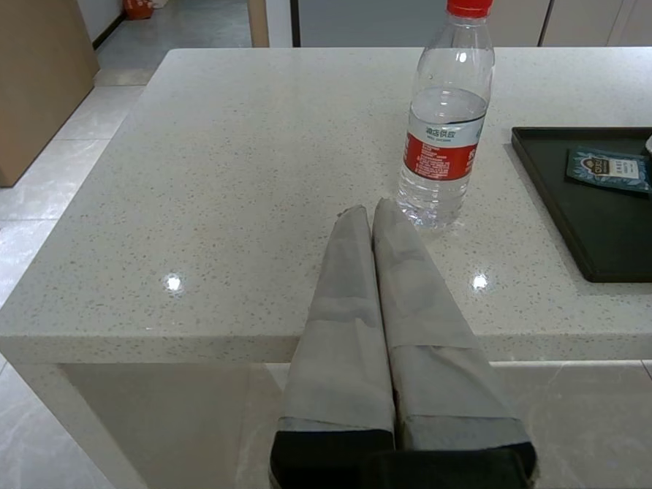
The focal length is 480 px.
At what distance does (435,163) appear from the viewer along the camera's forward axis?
41.0 cm

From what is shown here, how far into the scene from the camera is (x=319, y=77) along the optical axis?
703mm

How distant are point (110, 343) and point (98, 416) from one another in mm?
130

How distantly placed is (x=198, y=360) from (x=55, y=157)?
1946mm

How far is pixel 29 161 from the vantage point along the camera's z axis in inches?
75.98

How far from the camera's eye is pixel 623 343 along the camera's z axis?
1.248 feet

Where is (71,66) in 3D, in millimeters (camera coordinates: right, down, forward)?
(-1194, -832, 2221)

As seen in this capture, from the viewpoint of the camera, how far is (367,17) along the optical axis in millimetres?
1668

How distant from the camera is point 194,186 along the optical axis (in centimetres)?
51.3

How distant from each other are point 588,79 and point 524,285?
450 mm

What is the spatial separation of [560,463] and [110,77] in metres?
2.56

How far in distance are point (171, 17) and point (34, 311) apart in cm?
317.1

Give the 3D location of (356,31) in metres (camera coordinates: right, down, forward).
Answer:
(0.108, -0.758, 1.698)

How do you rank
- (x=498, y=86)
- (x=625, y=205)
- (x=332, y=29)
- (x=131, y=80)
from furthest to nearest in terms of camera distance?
(x=131, y=80) > (x=332, y=29) > (x=498, y=86) > (x=625, y=205)

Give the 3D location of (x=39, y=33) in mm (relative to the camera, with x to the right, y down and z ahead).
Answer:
(-1194, -876, 1970)

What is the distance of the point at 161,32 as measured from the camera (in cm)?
287.3

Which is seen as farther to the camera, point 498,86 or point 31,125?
point 31,125

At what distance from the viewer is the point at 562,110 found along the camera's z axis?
62.8cm

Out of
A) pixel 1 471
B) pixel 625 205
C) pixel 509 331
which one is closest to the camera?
pixel 509 331

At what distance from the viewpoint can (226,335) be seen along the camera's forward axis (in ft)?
1.22

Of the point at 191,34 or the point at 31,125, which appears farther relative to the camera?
the point at 191,34

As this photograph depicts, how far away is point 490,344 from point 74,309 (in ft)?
1.12
